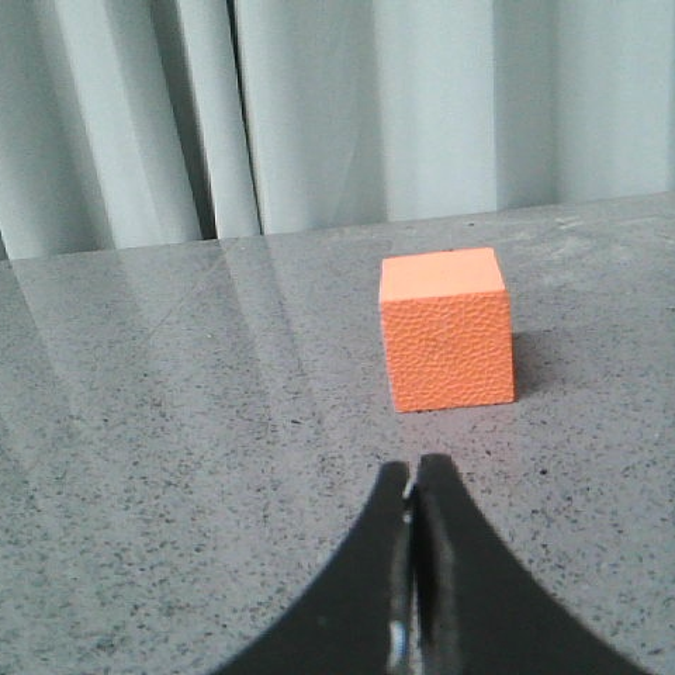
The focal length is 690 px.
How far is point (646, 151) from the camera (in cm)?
64.5
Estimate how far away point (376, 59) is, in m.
0.626
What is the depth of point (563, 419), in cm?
31.7
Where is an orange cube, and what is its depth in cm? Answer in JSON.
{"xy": [443, 301], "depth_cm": 31.3}
